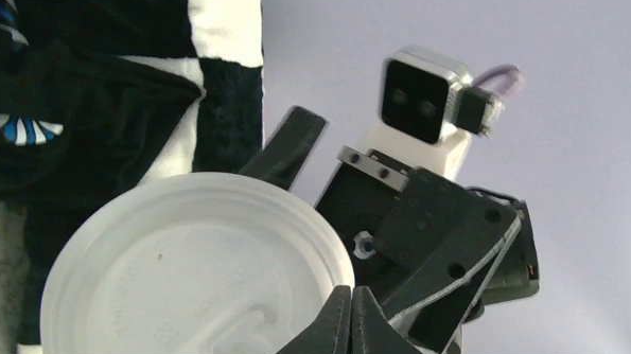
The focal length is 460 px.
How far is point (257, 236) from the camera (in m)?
0.163
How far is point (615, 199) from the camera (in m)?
0.722
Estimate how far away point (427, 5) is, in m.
0.654
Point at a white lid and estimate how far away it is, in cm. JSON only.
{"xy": [199, 270], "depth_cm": 16.0}
